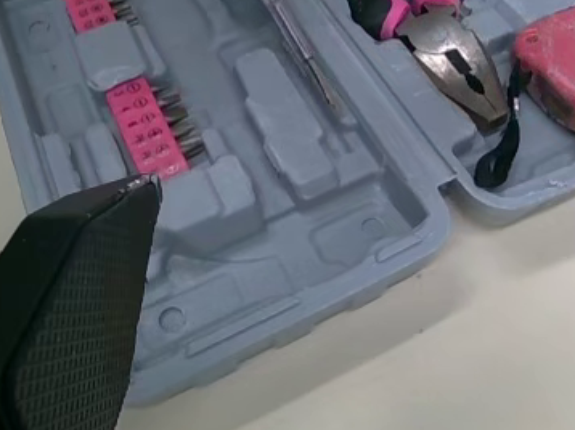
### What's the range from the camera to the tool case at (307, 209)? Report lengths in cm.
Around 22.2 centimetres.

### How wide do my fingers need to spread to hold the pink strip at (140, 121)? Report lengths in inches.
Around 0.6 inches.

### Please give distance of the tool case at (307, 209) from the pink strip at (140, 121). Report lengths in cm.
Around 6.7 centimetres.

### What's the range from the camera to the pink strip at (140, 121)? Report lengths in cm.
Around 22.6 centimetres.

